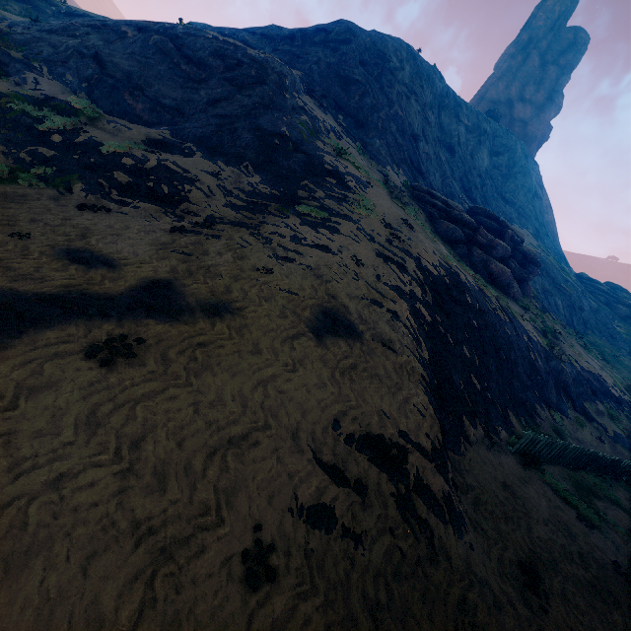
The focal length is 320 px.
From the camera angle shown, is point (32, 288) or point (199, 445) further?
point (32, 288)

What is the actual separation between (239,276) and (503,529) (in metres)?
8.49

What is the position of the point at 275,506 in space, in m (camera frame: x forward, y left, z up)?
(4.18, 0.53, -2.53)

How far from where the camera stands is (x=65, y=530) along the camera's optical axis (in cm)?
304

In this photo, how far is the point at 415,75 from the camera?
3531 cm

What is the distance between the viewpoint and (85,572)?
2904mm

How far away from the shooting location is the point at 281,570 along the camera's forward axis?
3748 millimetres

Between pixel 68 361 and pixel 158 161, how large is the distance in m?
11.0

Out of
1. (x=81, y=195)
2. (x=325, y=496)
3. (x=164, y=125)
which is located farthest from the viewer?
(x=164, y=125)

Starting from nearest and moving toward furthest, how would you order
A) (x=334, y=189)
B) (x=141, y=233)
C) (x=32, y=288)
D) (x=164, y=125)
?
1. (x=32, y=288)
2. (x=141, y=233)
3. (x=334, y=189)
4. (x=164, y=125)

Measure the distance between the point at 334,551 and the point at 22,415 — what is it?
4.25 m

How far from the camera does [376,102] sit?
29391 millimetres

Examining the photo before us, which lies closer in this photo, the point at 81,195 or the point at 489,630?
the point at 489,630

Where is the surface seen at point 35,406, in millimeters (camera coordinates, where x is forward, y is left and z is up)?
(3848, 3421, -1112)

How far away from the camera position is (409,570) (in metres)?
4.71

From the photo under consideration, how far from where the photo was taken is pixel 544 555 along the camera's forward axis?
6926 millimetres

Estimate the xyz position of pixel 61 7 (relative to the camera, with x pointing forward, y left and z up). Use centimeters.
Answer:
(3094, 2490, 3021)

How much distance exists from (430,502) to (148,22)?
30455 millimetres

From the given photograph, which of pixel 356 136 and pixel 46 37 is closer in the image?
pixel 46 37

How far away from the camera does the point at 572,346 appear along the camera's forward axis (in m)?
23.9

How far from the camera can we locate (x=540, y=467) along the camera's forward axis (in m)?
10.8

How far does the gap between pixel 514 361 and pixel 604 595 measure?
1061 centimetres

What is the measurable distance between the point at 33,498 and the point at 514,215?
211 feet
